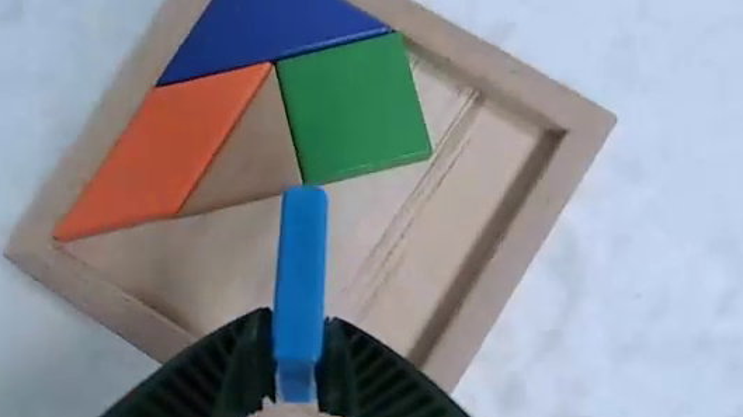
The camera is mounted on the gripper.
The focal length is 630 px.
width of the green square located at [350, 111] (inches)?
1.5 inches
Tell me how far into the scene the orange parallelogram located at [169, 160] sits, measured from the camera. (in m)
0.182 metres
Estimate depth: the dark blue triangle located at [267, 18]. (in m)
0.184 metres
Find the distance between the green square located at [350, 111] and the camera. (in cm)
18.0 centimetres
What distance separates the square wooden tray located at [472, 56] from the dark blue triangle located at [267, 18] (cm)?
6.1 centimetres
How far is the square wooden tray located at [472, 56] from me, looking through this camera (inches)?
7.3 inches
